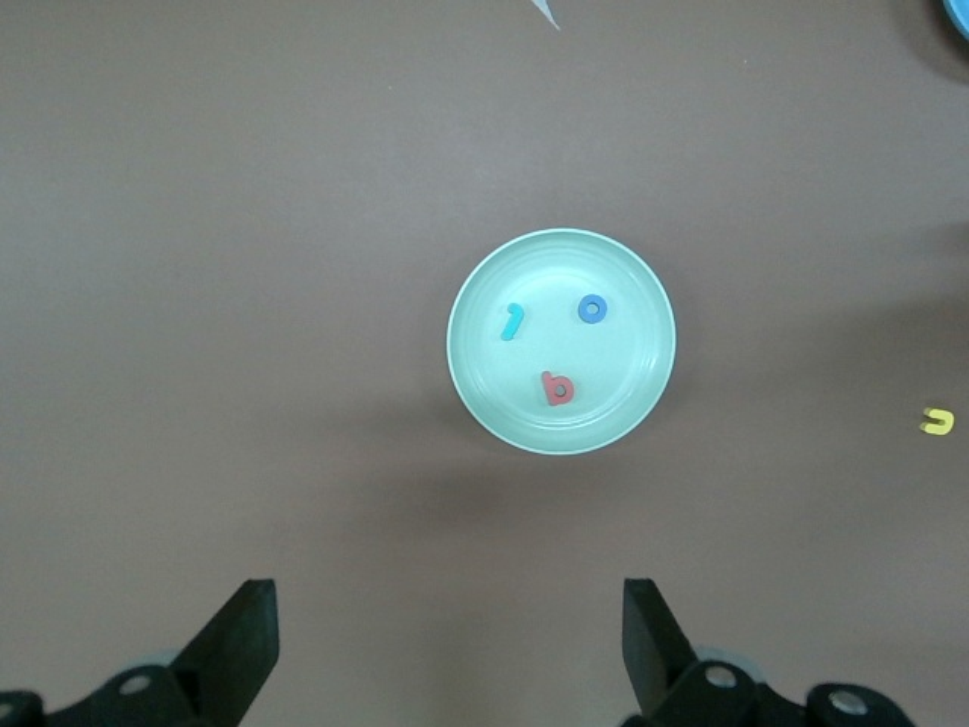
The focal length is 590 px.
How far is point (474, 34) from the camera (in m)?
0.488
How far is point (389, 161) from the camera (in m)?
0.506
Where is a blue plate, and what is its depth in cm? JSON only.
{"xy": [560, 326], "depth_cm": 52.3}
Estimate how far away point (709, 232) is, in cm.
51.5
